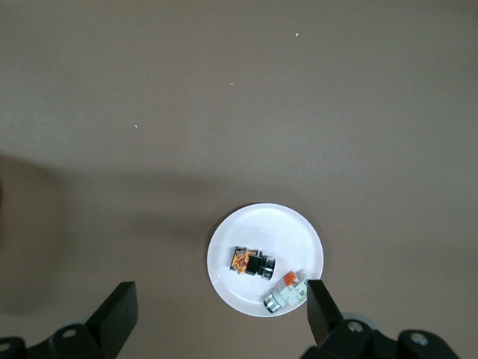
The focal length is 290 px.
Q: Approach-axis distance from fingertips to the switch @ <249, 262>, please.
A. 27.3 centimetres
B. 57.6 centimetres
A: A
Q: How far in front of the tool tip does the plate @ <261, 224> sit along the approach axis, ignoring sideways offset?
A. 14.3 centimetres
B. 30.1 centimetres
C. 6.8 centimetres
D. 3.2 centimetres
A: B
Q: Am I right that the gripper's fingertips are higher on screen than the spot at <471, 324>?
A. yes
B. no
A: A
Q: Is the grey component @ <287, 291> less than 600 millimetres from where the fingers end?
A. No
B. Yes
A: B
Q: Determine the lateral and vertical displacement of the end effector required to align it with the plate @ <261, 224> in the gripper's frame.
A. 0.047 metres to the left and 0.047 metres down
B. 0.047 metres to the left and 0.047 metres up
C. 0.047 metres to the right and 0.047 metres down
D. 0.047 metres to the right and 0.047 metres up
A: C
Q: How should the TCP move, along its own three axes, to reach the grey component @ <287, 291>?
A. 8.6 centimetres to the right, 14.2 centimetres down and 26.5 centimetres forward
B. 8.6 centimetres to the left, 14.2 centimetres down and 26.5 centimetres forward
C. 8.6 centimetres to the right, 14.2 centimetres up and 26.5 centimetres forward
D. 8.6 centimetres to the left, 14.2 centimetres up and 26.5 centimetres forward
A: A
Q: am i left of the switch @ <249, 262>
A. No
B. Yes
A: B
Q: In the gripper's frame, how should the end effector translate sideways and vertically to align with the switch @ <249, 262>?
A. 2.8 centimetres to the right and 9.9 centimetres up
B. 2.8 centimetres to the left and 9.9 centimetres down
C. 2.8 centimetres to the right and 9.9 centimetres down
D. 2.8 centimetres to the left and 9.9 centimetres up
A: C
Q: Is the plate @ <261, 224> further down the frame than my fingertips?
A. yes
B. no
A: B
